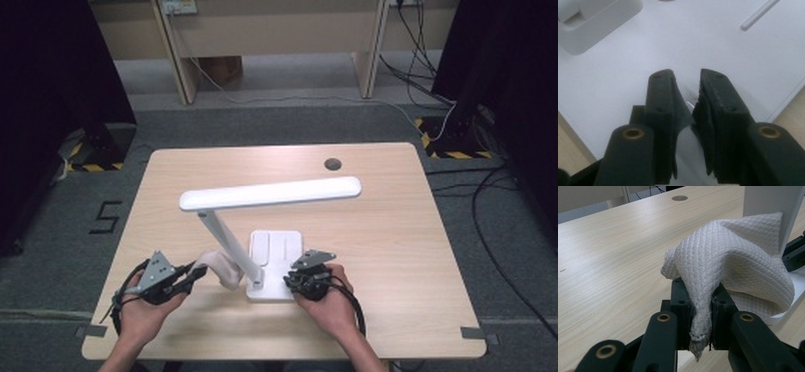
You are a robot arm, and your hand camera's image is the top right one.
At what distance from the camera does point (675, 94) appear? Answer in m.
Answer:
roughly 0.089 m
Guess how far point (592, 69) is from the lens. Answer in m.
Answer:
roughly 0.120 m
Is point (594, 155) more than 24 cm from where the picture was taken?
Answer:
no
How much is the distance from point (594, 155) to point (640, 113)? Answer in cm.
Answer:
roughly 3.3 cm
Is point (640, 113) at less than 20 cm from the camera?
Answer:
yes
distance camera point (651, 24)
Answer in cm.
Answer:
roughly 13.1 cm
